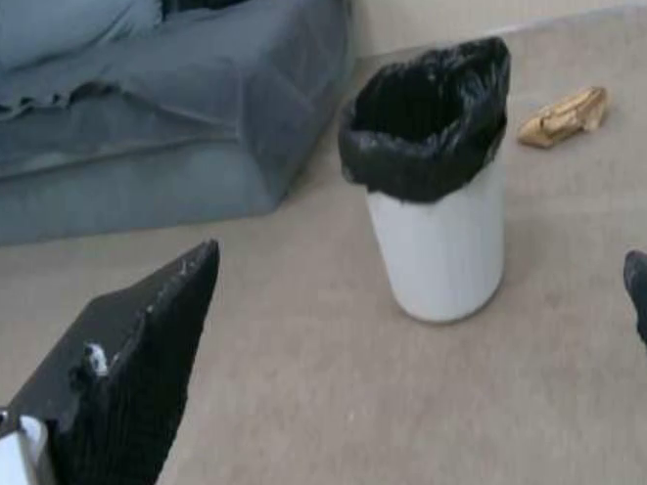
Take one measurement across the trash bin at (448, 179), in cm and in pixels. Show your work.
Real size ≈ 22.5 cm
Edge pixels: (346, 176), (503, 181)
Size in pixels = √((503 − 346)² + (181 − 176)²) = 157 px
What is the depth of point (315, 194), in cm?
115.6
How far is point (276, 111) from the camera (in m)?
1.024
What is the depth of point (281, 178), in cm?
114.9
